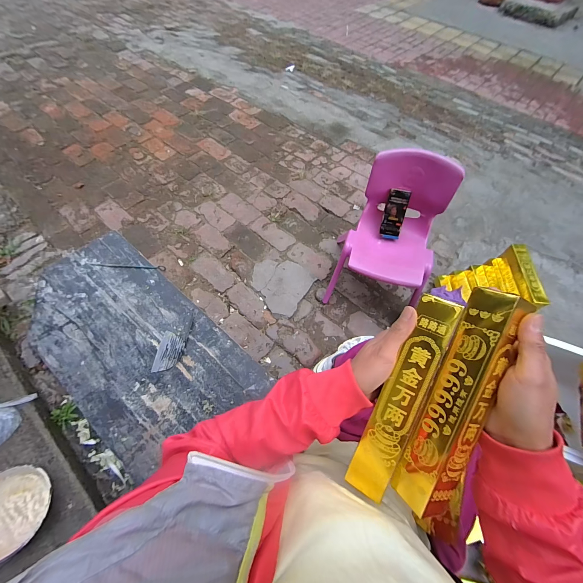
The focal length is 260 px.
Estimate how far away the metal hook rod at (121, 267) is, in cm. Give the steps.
Edge pixels: (88, 264), (165, 268)
Real size ≈ 34.6 cm
Apparent size = √((165 - 88)² + (268 - 264)²) = 77 px
Depth = focal length · real size / apparent size = 260 · 34.6 / 77 = 116.8 cm
